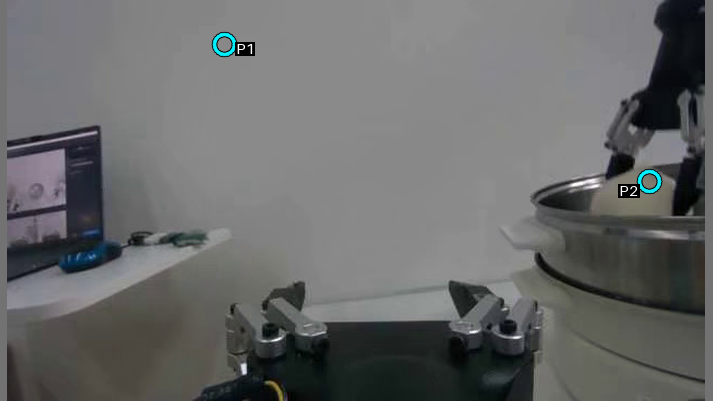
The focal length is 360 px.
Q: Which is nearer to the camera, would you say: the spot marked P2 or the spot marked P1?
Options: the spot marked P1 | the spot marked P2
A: the spot marked P2
